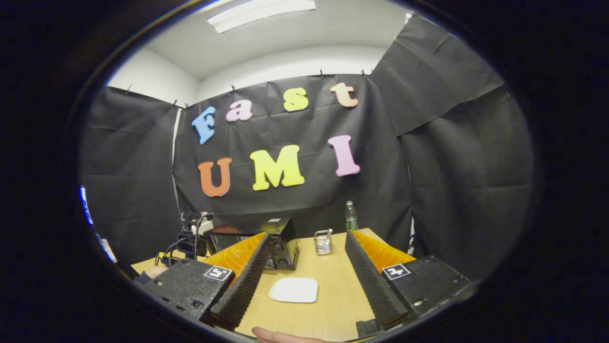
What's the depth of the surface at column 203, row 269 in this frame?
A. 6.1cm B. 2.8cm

A

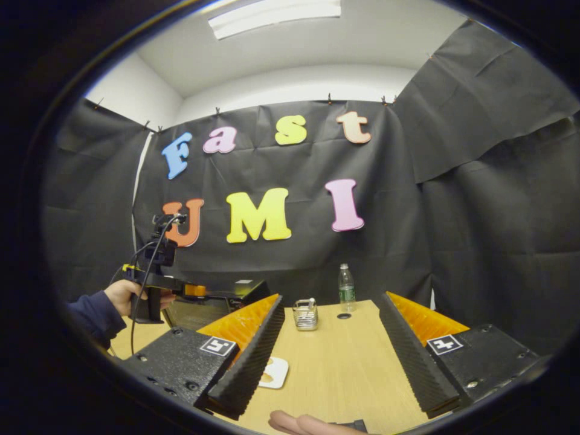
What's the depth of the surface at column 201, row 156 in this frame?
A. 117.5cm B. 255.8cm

A

